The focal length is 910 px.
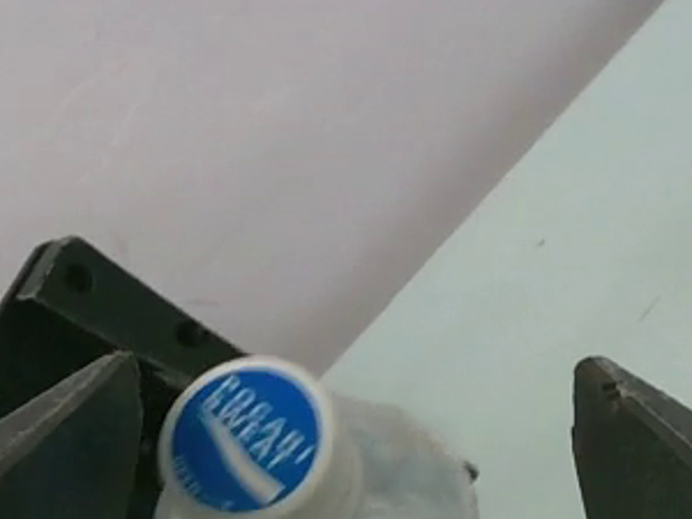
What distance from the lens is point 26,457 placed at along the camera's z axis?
0.331 feet

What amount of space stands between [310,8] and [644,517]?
0.739 m

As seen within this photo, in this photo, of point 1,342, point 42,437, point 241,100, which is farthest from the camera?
point 241,100

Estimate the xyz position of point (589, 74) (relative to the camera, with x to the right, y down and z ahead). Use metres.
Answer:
(0.262, -0.198, 0.968)

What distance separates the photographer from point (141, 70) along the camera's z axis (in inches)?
29.54

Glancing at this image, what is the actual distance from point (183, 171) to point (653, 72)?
447 mm

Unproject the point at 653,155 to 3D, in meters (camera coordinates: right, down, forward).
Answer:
(0.265, -0.089, 0.773)

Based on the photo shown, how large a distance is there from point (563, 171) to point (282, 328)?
0.309 meters

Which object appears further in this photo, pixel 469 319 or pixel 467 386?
pixel 469 319

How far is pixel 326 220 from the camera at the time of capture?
2.875 ft

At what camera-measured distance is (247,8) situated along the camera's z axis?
776mm

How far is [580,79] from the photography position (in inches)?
38.01

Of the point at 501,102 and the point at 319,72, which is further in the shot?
the point at 501,102

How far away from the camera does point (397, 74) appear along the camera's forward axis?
862mm

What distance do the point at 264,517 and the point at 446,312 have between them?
26.57 inches

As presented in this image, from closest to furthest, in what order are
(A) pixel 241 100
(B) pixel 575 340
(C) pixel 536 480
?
(C) pixel 536 480, (B) pixel 575 340, (A) pixel 241 100

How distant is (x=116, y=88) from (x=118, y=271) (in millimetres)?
535

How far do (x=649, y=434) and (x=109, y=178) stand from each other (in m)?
0.704

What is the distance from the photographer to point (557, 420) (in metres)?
0.654

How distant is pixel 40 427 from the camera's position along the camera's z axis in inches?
4.34

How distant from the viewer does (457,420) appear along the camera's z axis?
2.345 feet

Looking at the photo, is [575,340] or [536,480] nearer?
[536,480]

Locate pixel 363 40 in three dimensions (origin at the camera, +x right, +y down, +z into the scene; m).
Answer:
(0.016, -0.201, 0.834)
